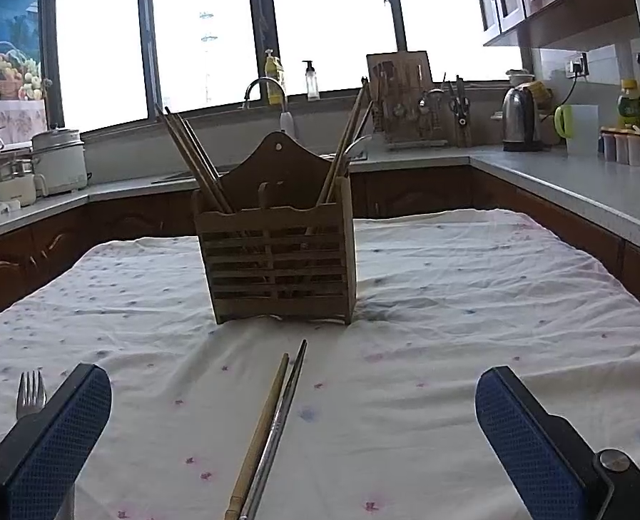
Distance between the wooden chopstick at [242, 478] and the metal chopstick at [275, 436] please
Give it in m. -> 0.04 metres
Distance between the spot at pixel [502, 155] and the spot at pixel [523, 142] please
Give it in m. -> 0.16 metres
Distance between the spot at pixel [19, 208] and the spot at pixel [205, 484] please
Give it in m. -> 1.55 metres
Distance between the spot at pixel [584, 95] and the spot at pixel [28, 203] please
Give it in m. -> 2.14 metres
